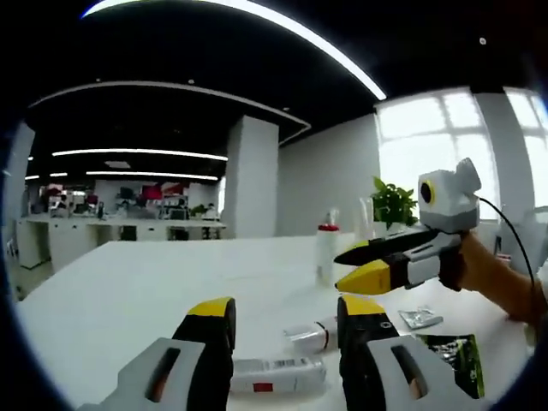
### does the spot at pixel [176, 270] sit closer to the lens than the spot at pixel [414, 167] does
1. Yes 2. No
1

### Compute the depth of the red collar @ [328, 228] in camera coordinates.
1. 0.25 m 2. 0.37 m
2

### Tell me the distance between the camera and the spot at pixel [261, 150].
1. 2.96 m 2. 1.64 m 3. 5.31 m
1

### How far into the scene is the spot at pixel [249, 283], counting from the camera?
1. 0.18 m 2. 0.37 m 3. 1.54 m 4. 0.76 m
2

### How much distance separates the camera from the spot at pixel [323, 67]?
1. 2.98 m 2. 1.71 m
2

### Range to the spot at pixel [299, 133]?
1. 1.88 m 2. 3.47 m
2

